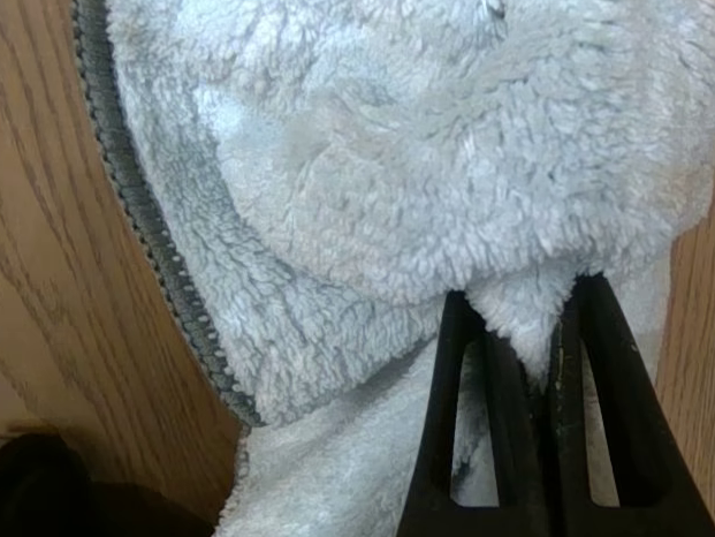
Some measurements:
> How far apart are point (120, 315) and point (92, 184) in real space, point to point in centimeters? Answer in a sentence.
The Euclidean distance from point (120, 315) to point (92, 184) measures 8.8 centimeters.
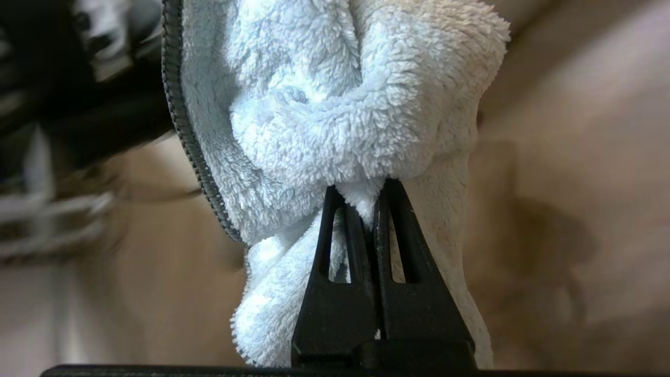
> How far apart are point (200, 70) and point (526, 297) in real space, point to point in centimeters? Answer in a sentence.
The Euclidean distance from point (200, 70) to point (526, 297) measures 44.8 centimeters.
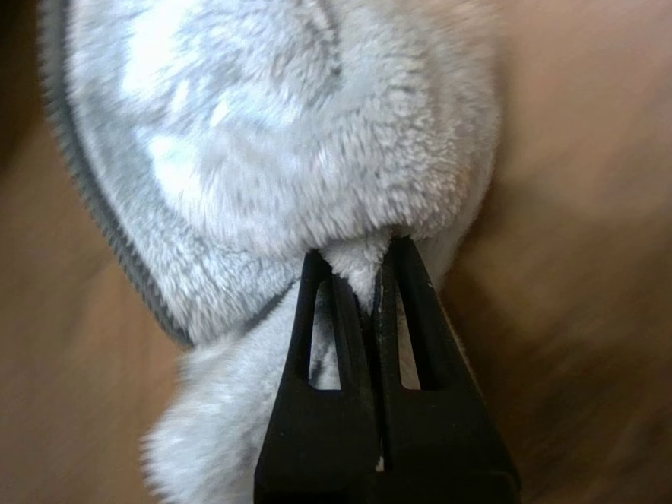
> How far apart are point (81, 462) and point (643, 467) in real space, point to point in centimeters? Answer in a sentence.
The Euclidean distance from point (81, 462) to point (643, 467) measures 29.9 centimeters.
